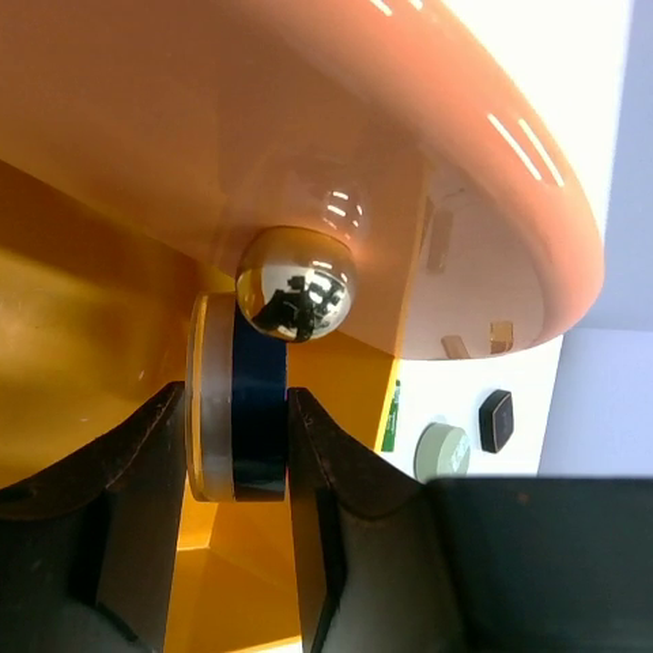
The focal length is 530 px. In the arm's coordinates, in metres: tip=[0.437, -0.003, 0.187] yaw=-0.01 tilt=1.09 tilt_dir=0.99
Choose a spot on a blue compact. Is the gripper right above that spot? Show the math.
Blue compact: at (257, 408)
Spot straight below the gripper: (114, 375)
Gap right in the picture ≈ -0.007 m (measured in the arm's xy plane; from this camera angle, the point appears right of the landing spot)
Gap up in the picture ≈ -0.001 m
Picture right, in the arm's axes = (cos(yaw), sin(yaw)) = (cos(-0.01), sin(-0.01)) = (1.000, -0.010)
Picture up, in the arm's axes = (-sin(yaw), cos(yaw)) = (0.010, 1.000)
Move = gap right × picture right + gap up × picture up = -0.007 × (1.000, -0.010) + (-0.001) × (0.010, 1.000) = (-0.007, -0.001) m
Target = tip + move = (0.437, -0.003) + (-0.007, -0.001) = (0.430, -0.004) m
Length of the move = √((-0.007)² + (-0.001)²) = 0.007 m
Lined up (within 0.02 m)? 0.007 < 0.02, so yes
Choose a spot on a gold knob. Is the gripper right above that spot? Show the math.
Gold knob: at (295, 283)
Spot straight below the gripper: (114, 375)
Gap right in the picture ≈ -0.032 m (measured in the arm's xy plane; from this camera angle, the point appears right of the landing spot)
Gap up in the picture ≈ 0.028 m
Picture right, in the arm's axes = (cos(yaw), sin(yaw)) = (cos(-0.01), sin(-0.01)) = (1.000, -0.010)
Picture up, in the arm's axes = (-sin(yaw), cos(yaw)) = (0.010, 1.000)
Move = gap right × picture right + gap up × picture up = -0.032 × (1.000, -0.010) + 0.028 × (0.010, 1.000) = (-0.032, 0.028) m
Target = tip + move = (0.437, -0.003) + (-0.032, 0.028) = (0.405, 0.025) m
Length of the move = √((-0.032)² + 0.028²) = 0.043 m
Lined up (within 0.02 m)? 0.043 ≥ 0.02, so no
